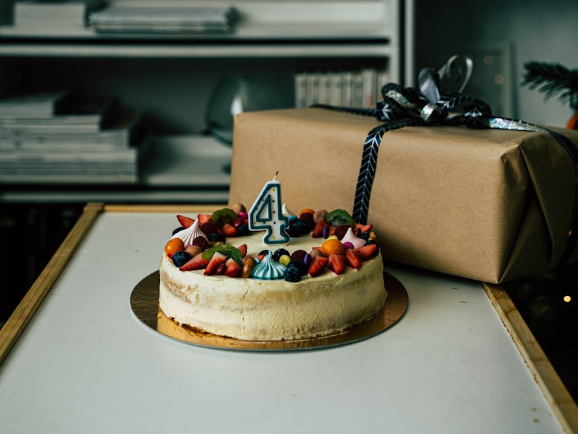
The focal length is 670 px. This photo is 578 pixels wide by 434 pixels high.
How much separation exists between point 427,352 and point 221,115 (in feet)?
3.95

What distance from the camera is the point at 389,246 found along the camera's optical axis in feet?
3.07

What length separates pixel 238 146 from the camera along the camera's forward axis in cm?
112

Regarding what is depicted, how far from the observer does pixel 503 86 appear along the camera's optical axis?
2097 mm

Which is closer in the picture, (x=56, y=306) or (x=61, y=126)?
(x=56, y=306)

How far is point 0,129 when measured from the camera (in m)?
1.79

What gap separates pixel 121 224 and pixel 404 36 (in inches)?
42.3

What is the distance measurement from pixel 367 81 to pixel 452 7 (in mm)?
446

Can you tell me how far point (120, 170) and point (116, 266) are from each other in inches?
35.9

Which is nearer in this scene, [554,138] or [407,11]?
[554,138]

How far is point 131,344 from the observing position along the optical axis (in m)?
0.72

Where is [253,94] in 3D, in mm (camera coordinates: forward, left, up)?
(1762, 92, 323)

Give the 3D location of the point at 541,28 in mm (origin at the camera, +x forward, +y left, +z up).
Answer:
(2138, -801, 595)

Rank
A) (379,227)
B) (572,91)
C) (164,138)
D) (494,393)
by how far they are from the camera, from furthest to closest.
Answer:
1. (164,138)
2. (572,91)
3. (379,227)
4. (494,393)

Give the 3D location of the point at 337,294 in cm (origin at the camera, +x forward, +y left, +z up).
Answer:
(73, -5, -8)

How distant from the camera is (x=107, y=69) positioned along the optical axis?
2.19m

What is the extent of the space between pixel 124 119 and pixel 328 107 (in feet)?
3.25

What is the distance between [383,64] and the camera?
214 cm

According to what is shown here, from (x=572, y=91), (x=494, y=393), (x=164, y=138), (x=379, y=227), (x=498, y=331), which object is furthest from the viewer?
(x=164, y=138)

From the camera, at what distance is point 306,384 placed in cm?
64

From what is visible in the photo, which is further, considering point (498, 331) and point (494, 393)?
point (498, 331)

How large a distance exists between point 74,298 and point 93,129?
106cm

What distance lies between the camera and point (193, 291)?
28.7 inches
